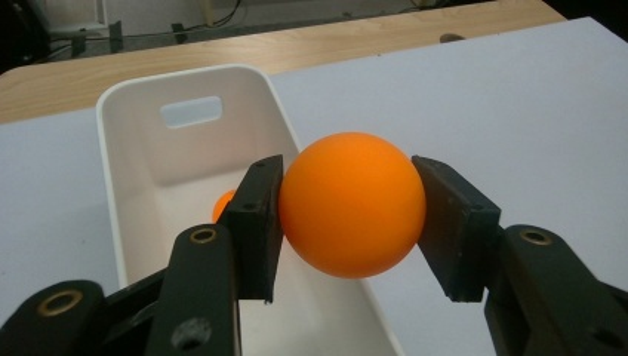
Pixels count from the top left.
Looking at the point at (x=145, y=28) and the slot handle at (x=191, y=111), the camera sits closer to the slot handle at (x=191, y=111).
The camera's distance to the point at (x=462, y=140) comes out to 329 mm.
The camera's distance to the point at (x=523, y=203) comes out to 295 mm.
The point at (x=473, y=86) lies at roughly 378 mm from the camera.
